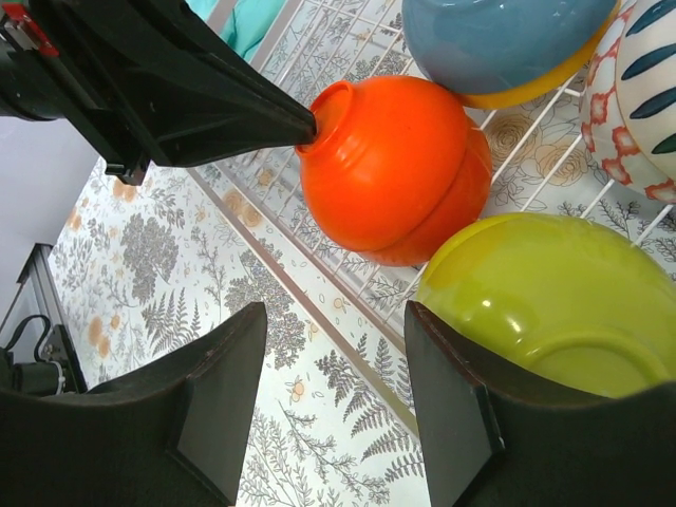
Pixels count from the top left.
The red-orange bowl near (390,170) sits 21 centimeters from the camera.
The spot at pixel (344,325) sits 33 centimeters from the camera.
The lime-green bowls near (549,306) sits 14 centimeters from the camera.
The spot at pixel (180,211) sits 51 centimeters from the camera.
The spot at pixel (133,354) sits 51 centimeters from the camera.
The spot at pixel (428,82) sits 22 centimeters from the camera.
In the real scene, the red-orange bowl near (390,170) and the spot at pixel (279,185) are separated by 22 centimeters, point to point.
